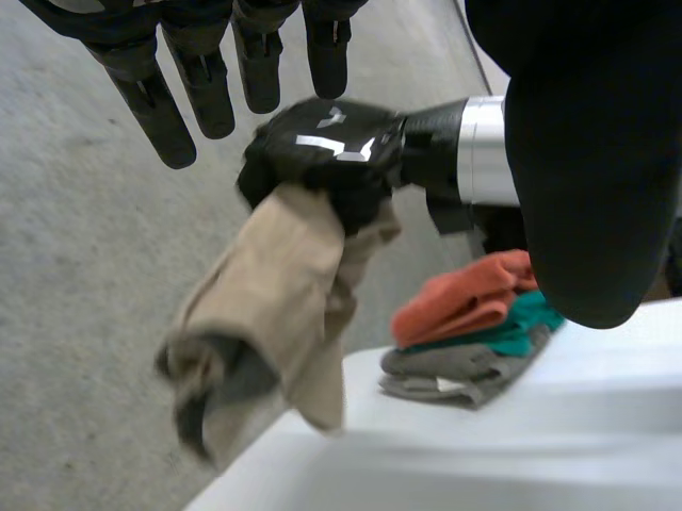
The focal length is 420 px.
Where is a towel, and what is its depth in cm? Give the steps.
Pixel: (467, 300)
Opposite edges: (453, 272), (473, 331)
Size in the image = √((473 − 453)² + (331 − 272)²) = 62 px
True size ≈ 8.6 cm
Depth = focal length × true size / size in the image = 420 × 8.6 / 62 = 58.3 cm
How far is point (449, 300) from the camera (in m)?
0.585
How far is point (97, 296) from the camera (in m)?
0.601
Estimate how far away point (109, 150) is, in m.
0.669
